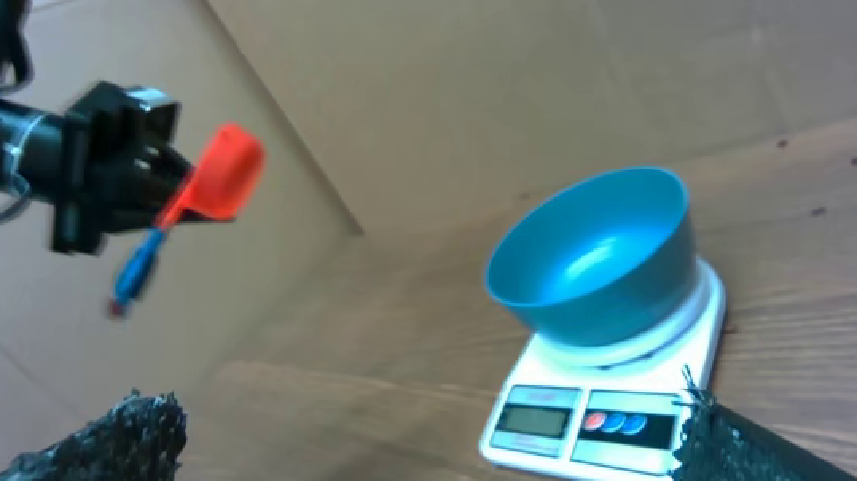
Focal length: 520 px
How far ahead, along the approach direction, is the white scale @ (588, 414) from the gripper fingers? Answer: 20.6 centimeters
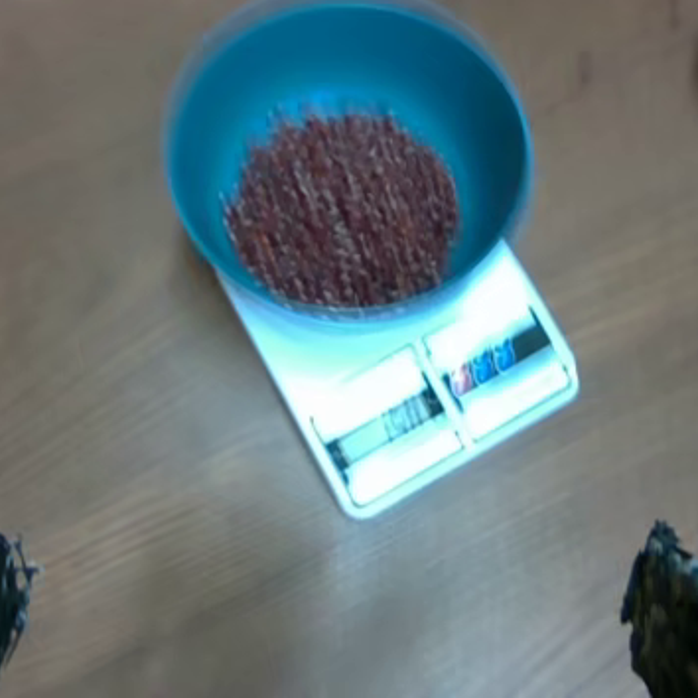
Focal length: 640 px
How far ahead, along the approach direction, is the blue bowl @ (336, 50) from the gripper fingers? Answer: 29.6 centimeters
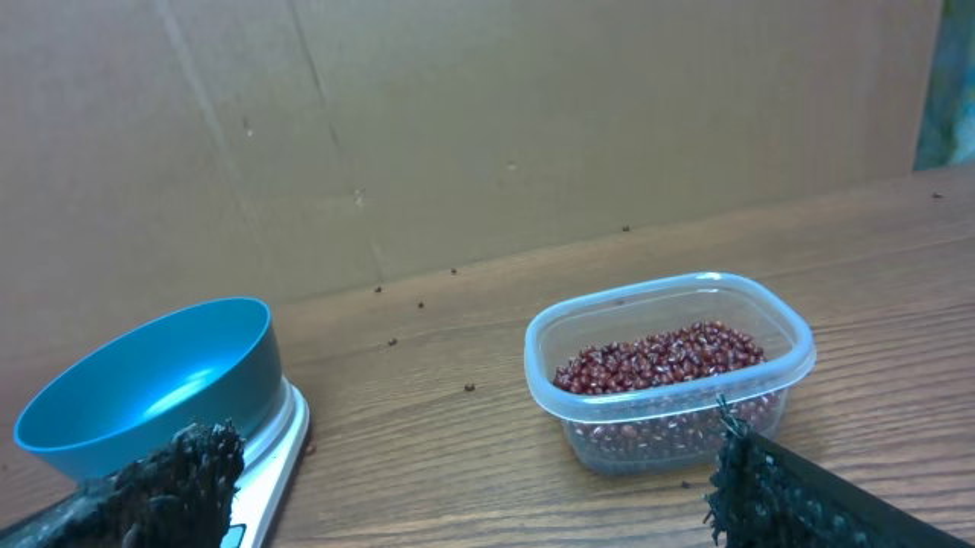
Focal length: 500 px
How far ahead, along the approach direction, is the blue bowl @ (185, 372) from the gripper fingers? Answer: 27.8 centimeters
